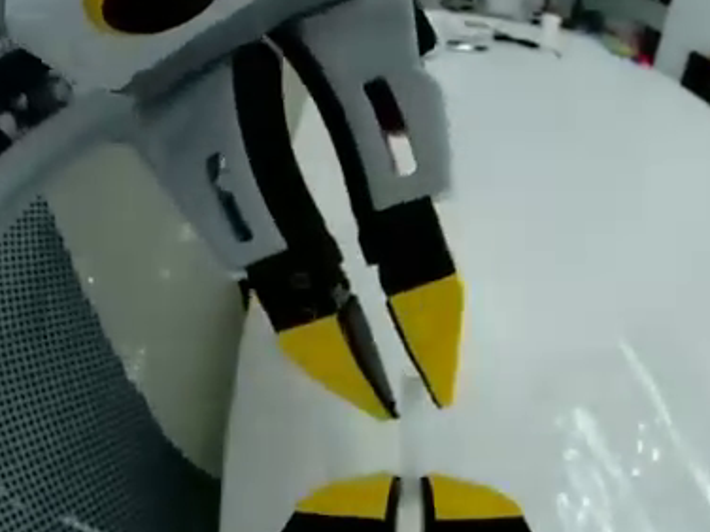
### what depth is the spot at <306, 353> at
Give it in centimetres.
Roughly 12.6 cm.

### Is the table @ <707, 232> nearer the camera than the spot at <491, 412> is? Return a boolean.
False

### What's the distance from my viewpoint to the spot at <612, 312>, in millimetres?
Roughly 242 mm.

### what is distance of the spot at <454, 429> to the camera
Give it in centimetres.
Roughly 19.0 cm.

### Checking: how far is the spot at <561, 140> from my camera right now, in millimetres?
Roughly 443 mm.

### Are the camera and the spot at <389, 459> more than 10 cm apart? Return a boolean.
True

